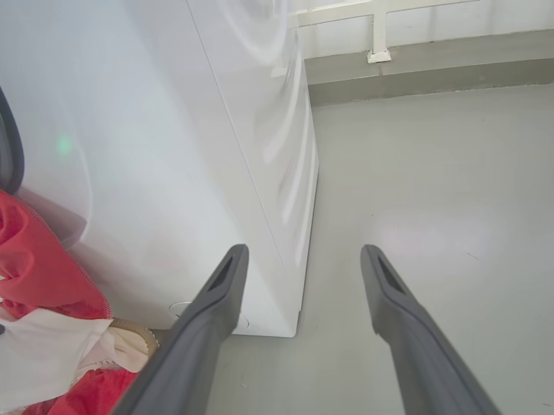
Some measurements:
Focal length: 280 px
I wonder if pixel (179, 279) is further away from the camera than pixel (62, 62). Answer yes or no.
yes
Give me the depth of pixel (219, 236). (Unit: cm) Leave out the unit.
24.9
Distance between pixel (440, 59) and pixel (378, 25) please
(Unit: cm) Leave out the unit.
22.9
camera to pixel (440, 59) distance pls
(Unit: cm) Leave out the unit.
90.7
